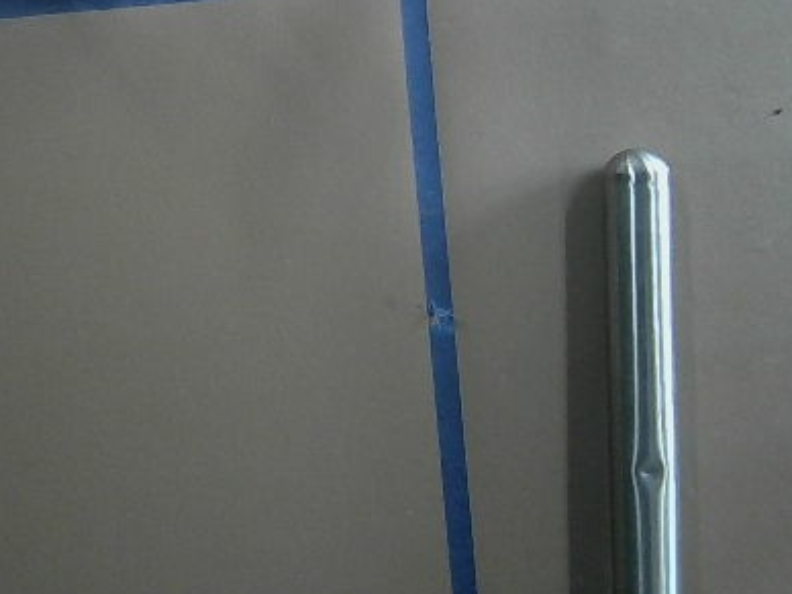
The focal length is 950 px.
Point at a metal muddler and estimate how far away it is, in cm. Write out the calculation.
Pixel: (637, 176)
Endpoints: (610, 400), (674, 399)
Size in the image = √((674 - 610)² + (400 - 399)²) = 64 px
Actual size ≈ 2.3 cm
Depth = focal length × actual size / size in the image = 950 × 2.3 / 64 = 34.1 cm
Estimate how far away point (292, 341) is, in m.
0.364
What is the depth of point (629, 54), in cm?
36.1
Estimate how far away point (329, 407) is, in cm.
36.5
